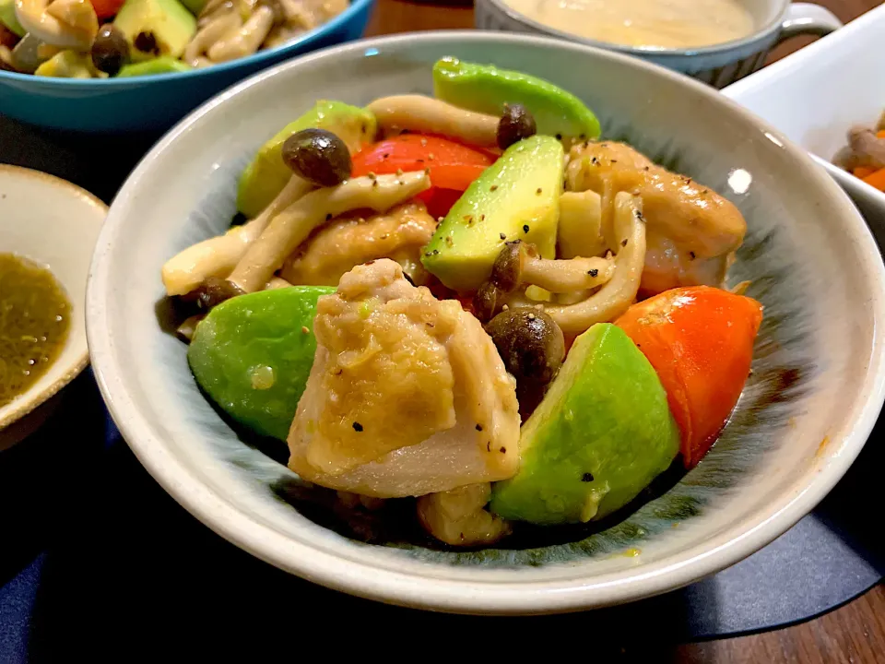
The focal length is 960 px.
closer to camera: the avocado slice near (x=591, y=435) or the shimeji mushroom near (x=318, y=215)? avocado slice
closer to camera: the chicken piece near (x=401, y=394) or the tomato wedge near (x=696, y=356)? chicken piece
I'm wondering whether the chicken piece near (x=401, y=394) is less wide than 3 cm. no
please estimate depth for the stir-fried dish near (x=471, y=307)
I need it in centimeters. Number only. 20
Report the point-to-point distance between the chicken piece near (x=401, y=394) and the tomato wedge near (x=696, y=356). I need it in centimeters. Number only. 6
how far is it the shimeji mushroom near (x=318, y=215) to the stir-fried dish near (x=471, y=307)
I need it in centimeters. Number only. 5
open gripper how much for the stir-fried dish near (x=471, y=307) in centimeters? Number only. 12
